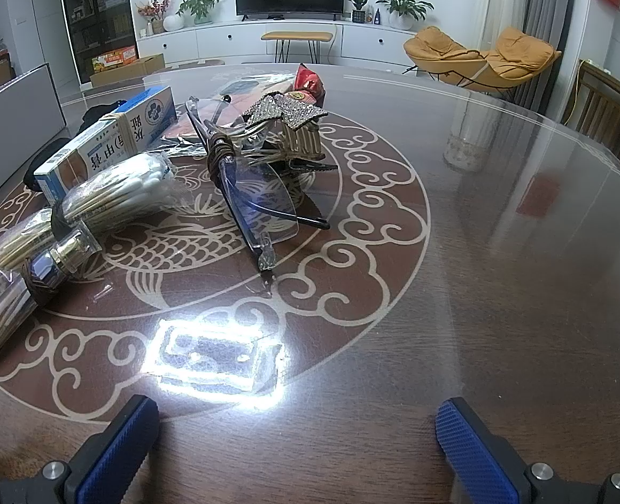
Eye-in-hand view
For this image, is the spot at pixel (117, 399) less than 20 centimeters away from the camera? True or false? True
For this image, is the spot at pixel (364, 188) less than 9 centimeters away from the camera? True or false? False
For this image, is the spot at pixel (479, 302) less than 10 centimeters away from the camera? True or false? False
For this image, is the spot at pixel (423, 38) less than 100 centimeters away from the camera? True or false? False
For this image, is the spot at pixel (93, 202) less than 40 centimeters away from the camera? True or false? True
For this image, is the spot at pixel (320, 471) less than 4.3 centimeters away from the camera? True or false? False
